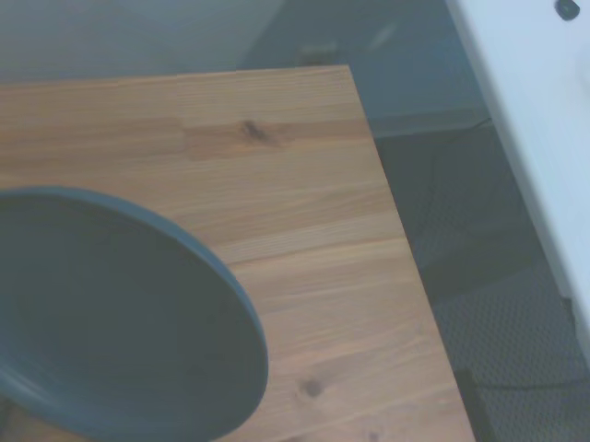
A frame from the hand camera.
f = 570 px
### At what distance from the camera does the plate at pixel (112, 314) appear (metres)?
0.346 m.

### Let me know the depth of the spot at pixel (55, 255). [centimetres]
31.4 cm.

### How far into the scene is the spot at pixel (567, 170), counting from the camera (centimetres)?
59.4 cm.

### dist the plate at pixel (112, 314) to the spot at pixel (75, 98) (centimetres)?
20.9 cm.

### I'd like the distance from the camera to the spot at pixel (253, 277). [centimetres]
45.9 cm.

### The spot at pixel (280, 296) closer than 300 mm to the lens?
No.

